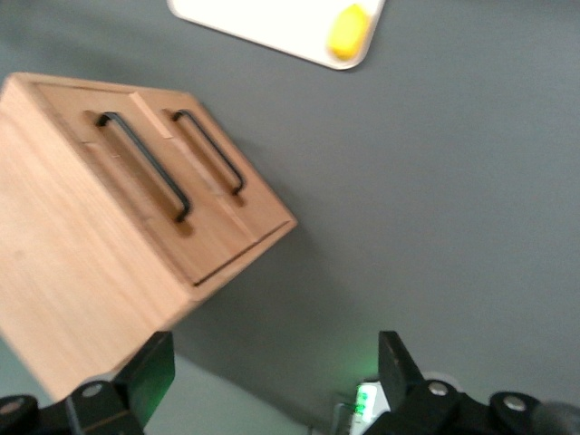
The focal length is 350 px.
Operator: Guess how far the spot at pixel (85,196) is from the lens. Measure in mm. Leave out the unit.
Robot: 401
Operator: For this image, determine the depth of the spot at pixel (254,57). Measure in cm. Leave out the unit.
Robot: 64.4
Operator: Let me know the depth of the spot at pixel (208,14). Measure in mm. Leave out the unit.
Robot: 642
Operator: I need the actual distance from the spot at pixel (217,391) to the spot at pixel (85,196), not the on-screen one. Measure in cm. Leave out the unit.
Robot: 72.2
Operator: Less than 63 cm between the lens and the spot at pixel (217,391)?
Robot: No.
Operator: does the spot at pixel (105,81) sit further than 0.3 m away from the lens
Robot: Yes.
